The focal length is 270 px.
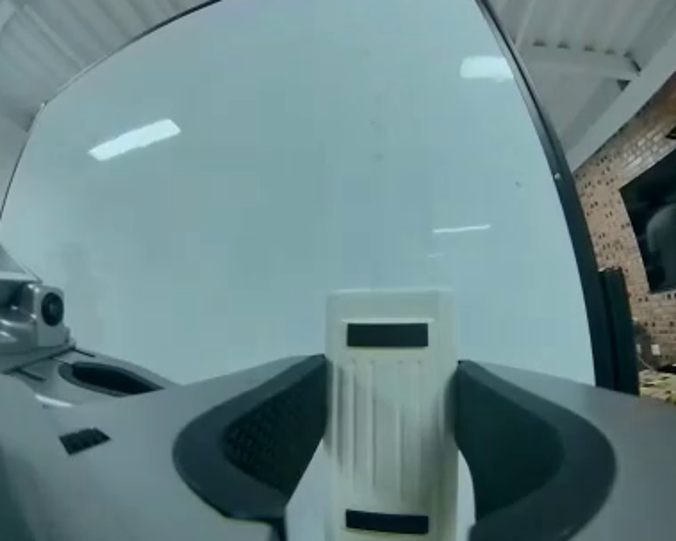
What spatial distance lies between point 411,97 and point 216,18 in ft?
1.346

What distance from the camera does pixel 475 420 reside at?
79mm

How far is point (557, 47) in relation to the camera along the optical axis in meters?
1.010

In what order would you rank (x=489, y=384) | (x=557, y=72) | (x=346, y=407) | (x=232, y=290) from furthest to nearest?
(x=557, y=72) → (x=232, y=290) → (x=346, y=407) → (x=489, y=384)

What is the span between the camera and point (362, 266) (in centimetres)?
21.3

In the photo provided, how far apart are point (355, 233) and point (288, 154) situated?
0.353 ft

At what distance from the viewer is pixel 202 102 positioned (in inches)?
11.74

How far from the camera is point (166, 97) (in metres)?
0.323

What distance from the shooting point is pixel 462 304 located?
0.607 feet

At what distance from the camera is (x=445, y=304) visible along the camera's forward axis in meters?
0.093

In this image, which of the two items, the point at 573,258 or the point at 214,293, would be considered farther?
the point at 214,293

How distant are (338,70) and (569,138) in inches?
108.83

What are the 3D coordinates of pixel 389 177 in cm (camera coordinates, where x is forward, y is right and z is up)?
(21.6, 4.2, 7.9)

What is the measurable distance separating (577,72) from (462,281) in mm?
2133

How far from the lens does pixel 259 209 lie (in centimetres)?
24.8

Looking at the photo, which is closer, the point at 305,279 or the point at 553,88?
the point at 305,279

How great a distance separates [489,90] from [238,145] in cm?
26.7

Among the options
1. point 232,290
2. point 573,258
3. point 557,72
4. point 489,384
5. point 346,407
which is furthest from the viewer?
point 557,72

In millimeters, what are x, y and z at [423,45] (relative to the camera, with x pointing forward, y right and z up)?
(227, 85, 251)

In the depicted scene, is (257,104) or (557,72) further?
(557,72)

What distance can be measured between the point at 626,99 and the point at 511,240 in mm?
2391

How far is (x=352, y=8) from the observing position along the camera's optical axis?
0.875 feet

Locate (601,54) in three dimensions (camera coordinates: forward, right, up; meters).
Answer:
(0.916, 1.766, 1.475)
